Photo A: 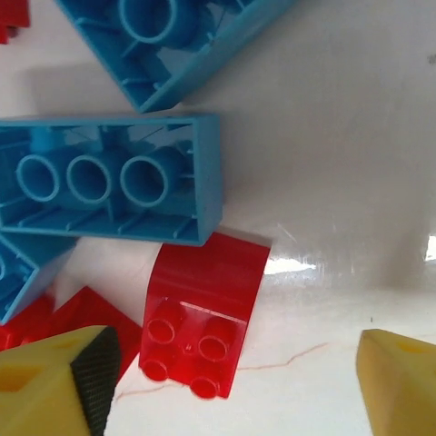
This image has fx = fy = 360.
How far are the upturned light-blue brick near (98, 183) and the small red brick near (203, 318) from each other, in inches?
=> 1.9
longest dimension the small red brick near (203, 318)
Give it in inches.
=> 1.9
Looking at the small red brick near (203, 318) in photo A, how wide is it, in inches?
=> 1.2
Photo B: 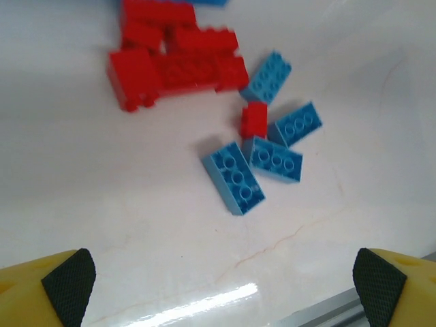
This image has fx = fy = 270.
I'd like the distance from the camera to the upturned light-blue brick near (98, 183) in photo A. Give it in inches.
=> 3.9
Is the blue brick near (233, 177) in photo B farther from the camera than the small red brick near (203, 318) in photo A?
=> yes
